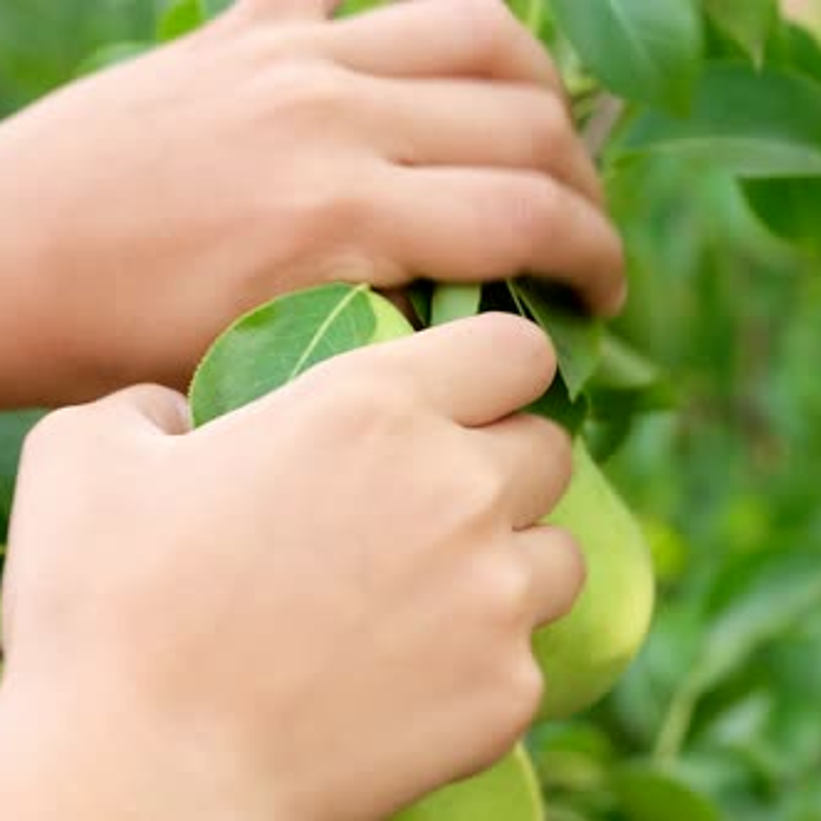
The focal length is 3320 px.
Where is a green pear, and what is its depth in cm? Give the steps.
Location: (602, 599)
Edges: (579, 710), (584, 443)
Span in pixels = √((584 − 579)² + (710 − 443)²) = 267 px
Real span ≈ 6.3 cm
Distance = focal length × real span / span in pixels = 3320 × 6.3 / 267 = 78.3 cm
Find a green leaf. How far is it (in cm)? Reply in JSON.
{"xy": [750, 127], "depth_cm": 88.8}
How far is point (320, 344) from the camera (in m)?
0.736
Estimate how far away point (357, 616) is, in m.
0.708
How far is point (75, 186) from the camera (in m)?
0.792
